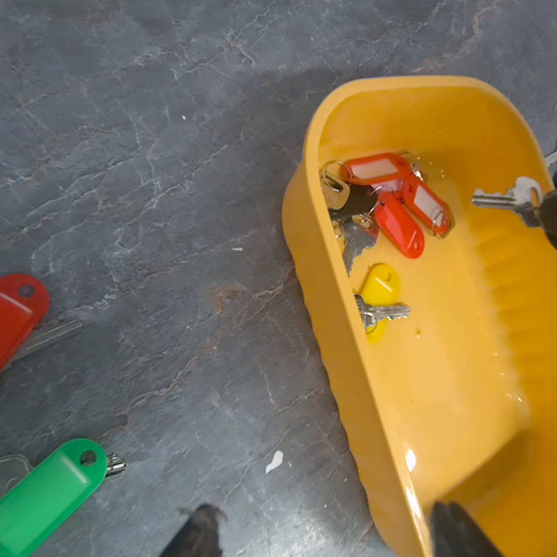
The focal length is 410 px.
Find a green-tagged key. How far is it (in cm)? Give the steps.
Pixel: (21, 520)
Edges: (22, 479), (62, 522)
Apparent size = √((62 - 22)² + (522 - 479)²) = 59 px
Actual size ≈ 2.2 cm
Distance = focal length · actual size / apparent size = 410 · 2.2 / 59 = 15.3 cm
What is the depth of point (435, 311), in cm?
26.7
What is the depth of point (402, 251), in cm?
25.9
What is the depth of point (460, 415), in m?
0.262
